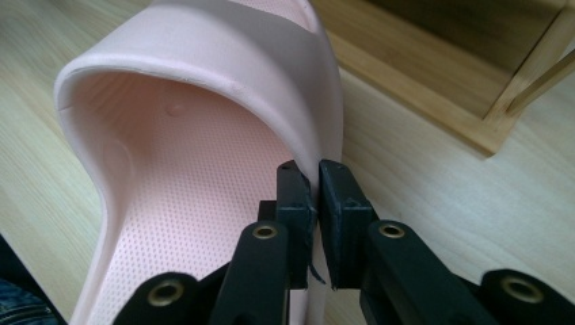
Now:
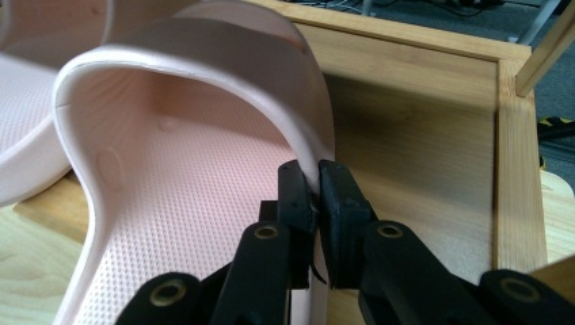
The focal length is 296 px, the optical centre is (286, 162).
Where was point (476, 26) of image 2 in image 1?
out of view
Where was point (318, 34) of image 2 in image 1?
out of view
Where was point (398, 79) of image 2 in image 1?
out of view
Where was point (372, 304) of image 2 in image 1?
on the gripper
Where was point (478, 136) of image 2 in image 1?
out of view
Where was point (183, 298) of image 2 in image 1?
on the gripper
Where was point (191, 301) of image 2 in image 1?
on the gripper
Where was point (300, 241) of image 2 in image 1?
on the gripper
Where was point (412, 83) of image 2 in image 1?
out of view
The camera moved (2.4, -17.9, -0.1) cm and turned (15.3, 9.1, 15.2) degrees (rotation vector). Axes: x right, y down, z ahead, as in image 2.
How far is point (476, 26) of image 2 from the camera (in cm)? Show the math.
Match in image 1: out of view, so can't triangulate
Depth: about 104.8 cm
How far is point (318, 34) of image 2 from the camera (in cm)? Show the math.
Match in image 1: out of view, so can't triangulate
Depth: about 24.0 cm
